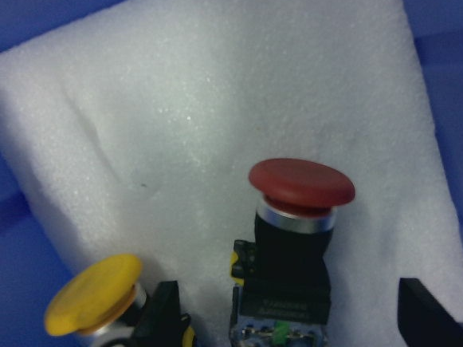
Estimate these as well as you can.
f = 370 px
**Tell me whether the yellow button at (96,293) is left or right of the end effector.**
left

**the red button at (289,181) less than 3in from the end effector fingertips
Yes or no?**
yes

